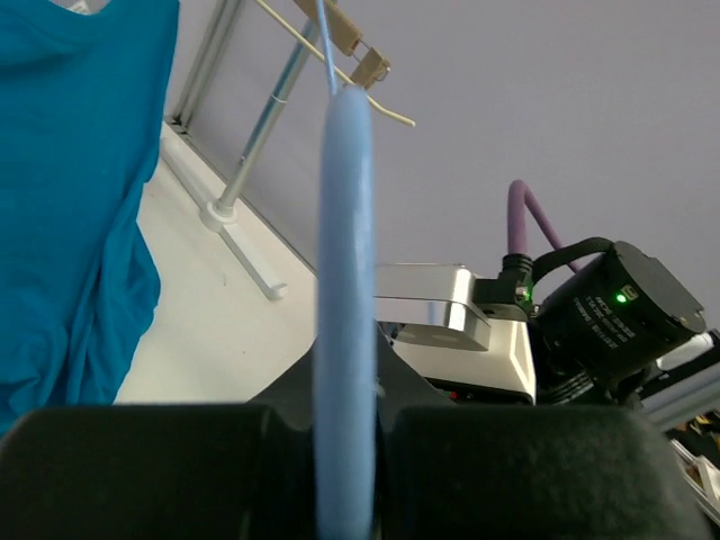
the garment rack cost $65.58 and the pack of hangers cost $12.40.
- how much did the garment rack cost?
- the garment rack cost $65.58.
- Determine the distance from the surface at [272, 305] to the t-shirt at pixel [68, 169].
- About 374 mm
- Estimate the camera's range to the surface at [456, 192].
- About 725 mm
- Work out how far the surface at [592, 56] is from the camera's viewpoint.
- About 578 mm
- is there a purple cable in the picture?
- yes, on the right
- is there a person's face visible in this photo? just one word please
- no
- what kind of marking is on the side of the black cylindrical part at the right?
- small white printed text
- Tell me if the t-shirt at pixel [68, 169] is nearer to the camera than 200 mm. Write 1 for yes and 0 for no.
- 0
